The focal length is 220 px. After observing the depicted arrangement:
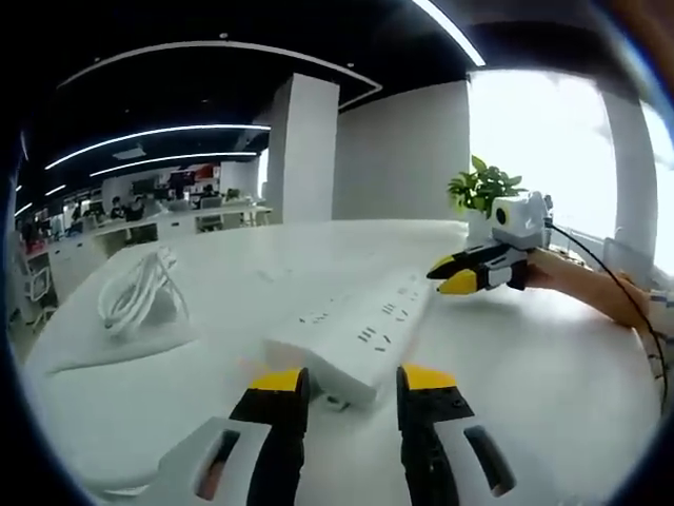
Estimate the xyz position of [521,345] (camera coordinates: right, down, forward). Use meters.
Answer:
(0.181, 0.086, 0.164)

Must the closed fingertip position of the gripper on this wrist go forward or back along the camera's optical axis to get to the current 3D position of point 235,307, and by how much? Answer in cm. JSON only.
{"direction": "forward", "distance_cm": 8.8}

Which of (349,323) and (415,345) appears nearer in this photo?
(349,323)

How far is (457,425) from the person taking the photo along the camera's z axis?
0.171 feet

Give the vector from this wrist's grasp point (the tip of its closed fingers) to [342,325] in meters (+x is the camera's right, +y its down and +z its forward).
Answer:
(0.000, -0.008, 0.022)

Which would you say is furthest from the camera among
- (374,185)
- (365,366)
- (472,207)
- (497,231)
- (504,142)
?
(374,185)

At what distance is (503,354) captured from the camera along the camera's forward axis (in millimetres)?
155

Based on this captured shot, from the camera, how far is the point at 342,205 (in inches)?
131.00

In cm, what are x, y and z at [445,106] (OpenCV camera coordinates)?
(115.1, -179.9, 192.1)

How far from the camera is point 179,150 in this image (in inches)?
132.24

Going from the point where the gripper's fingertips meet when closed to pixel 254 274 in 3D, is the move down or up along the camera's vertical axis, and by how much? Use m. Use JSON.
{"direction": "up", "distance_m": 0.032}

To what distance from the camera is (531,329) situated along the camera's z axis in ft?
0.617

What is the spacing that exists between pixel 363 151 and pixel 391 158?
1.657ft

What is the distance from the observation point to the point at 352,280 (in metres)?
0.313

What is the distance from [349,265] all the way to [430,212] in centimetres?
224.8

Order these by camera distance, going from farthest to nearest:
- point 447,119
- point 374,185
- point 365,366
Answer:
point 374,185 → point 447,119 → point 365,366

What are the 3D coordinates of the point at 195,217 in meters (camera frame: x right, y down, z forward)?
(-1.432, -0.420, 1.715)

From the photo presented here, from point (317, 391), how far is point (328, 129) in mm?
2908

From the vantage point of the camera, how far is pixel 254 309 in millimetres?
215

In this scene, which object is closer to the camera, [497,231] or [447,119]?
[497,231]

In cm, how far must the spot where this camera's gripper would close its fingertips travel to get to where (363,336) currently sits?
2.4

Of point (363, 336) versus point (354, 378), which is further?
point (363, 336)

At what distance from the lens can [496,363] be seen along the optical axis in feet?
0.480

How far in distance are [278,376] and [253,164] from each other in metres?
5.381

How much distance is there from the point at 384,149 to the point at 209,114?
3192 mm

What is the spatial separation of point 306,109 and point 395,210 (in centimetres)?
169.1

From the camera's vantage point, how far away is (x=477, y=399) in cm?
11.4
